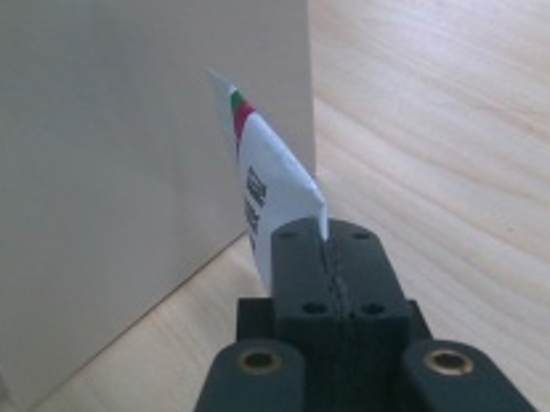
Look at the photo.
| sachet position in the image | <275, 174> |
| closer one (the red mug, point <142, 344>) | not visible |
